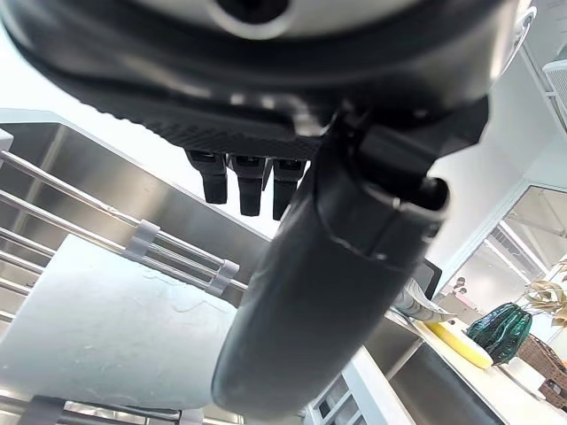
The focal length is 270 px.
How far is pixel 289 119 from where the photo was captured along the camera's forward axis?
0.070 m

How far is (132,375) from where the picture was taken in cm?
14.4

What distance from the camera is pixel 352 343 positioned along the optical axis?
0.242 feet

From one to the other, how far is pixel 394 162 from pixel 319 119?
0.075ft

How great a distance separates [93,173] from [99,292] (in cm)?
28.5

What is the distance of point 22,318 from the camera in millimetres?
133

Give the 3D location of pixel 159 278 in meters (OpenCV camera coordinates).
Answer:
(-0.088, 0.036, 0.175)

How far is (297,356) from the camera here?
0.076 meters

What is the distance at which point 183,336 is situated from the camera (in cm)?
15.8

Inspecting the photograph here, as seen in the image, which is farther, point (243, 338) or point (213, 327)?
point (213, 327)

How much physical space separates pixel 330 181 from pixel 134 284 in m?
0.151

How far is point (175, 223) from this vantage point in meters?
0.406

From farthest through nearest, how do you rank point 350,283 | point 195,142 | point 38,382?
point 38,382 → point 195,142 → point 350,283

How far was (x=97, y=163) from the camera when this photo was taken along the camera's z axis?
0.361 m

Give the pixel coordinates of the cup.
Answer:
(105,329)

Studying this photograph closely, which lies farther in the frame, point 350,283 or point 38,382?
point 38,382

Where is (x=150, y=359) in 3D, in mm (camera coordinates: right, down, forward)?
(-80, 75, 148)

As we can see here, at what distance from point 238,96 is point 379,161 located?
0.123 feet
